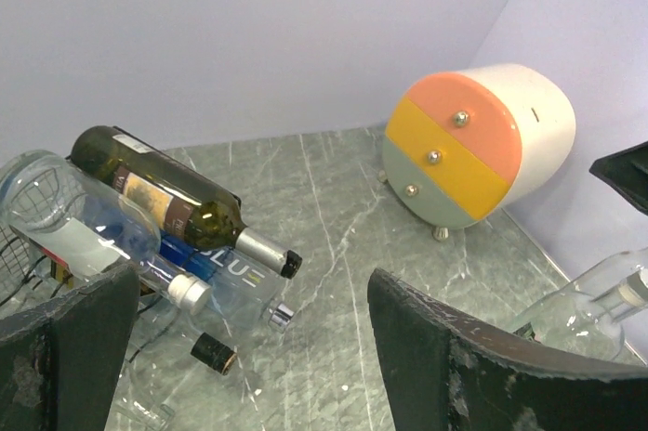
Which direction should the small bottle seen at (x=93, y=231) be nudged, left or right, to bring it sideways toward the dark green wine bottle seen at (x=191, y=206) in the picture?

Right

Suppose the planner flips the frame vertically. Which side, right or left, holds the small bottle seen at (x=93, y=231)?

Left

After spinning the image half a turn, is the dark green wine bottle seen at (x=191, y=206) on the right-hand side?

Yes

